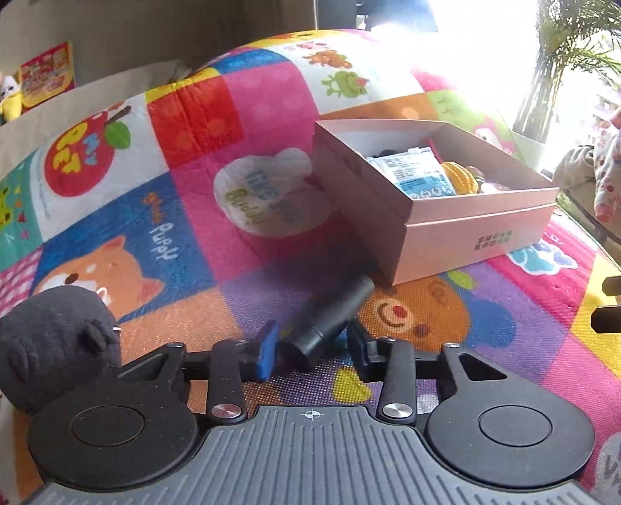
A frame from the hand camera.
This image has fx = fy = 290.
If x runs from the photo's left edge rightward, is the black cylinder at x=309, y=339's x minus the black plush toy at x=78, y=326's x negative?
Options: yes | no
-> no
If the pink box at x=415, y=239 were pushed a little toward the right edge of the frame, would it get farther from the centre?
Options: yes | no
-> yes
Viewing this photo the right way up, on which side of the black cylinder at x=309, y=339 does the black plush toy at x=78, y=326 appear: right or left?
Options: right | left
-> left
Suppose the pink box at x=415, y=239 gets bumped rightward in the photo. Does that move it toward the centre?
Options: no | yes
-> no
